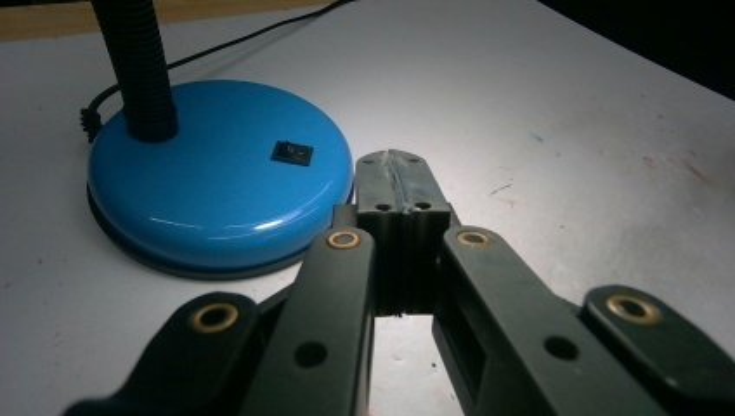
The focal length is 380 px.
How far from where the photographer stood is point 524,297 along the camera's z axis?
62 mm

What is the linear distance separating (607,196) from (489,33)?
0.266 meters

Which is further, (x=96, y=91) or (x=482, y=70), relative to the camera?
(x=482, y=70)

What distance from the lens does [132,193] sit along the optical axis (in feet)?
0.573

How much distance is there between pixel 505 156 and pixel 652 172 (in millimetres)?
139

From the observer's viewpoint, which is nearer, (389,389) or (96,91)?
(389,389)

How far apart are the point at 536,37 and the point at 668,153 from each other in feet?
0.724

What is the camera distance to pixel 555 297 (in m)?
0.062

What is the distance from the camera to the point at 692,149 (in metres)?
0.359

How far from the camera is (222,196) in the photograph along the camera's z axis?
0.602 ft

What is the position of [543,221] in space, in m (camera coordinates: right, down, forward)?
(0.119, 0.009, 0.254)

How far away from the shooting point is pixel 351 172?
0.732 ft

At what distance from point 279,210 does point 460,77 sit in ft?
0.841

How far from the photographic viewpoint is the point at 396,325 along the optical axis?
0.185 m

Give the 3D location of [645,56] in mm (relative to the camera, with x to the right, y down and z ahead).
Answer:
(405, -222, 543)

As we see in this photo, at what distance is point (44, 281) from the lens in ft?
0.534

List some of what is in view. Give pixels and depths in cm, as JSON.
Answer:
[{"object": "small black switch", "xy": [292, 153], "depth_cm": 21.0}]

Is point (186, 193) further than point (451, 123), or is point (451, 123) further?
point (451, 123)
